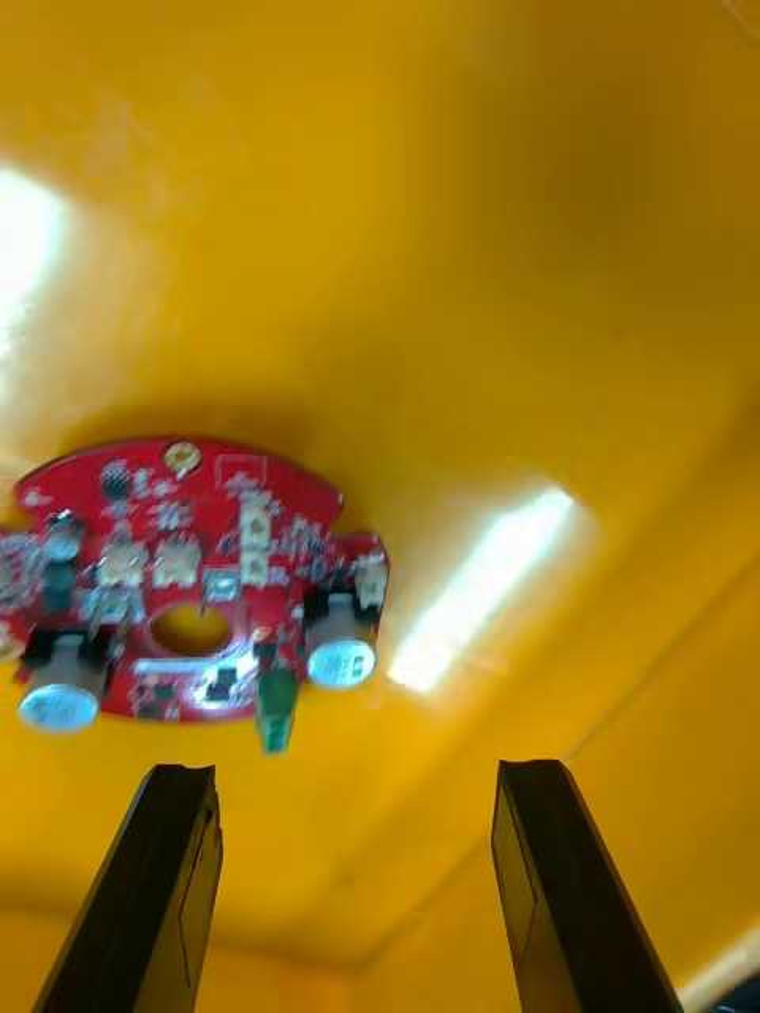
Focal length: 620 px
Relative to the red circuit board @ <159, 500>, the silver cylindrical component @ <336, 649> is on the right in the image.
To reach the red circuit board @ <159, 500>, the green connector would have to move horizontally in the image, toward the left.
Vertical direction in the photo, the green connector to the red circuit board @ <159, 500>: up.
